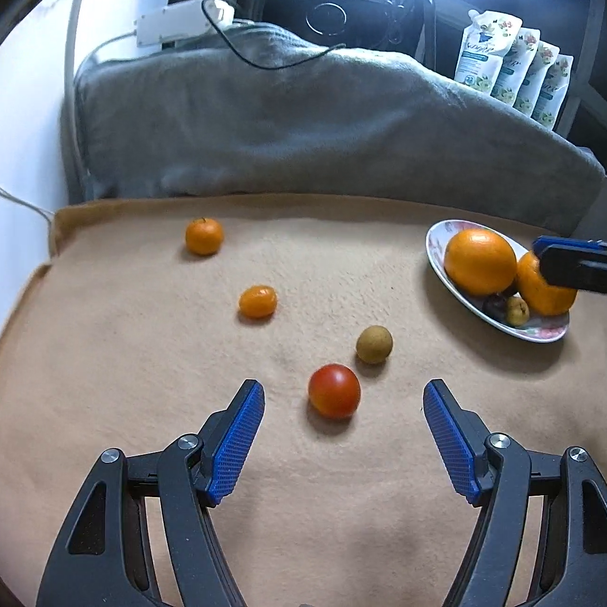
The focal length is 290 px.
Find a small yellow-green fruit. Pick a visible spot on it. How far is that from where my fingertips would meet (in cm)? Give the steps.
Where the fingertips would meet: at (343, 384), depth ≈ 13.1 cm
Small yellow-green fruit: at (374, 345), depth ≈ 18.9 cm
Forward = object depth - fingertip depth = 18.9 - 13.1 = 5.8 cm
Right of the fingertips ≈ 2.0 cm
Down from the fingertips ≈ -1.1 cm
Total distance = sqrt(forward^2 + right^2 + down^2) = sqrt(5.8^2 + 2.0^2 + (-1.1)^2) = 6.2 cm
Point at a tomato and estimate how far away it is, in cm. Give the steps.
Pixel: (332, 385)
Edges: (308, 391), (360, 391)
Size in the image = 360 - 308 = 52 px
Physical size ≈ 3.0 cm
Distance = focal length * physical size / size in the image = 290 * 3.0 / 52 = 16.7 cm
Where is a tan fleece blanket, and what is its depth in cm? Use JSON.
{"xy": [124, 343], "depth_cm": 16.7}
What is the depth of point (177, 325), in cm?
18.9
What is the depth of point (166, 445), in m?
0.131
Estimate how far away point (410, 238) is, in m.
0.315
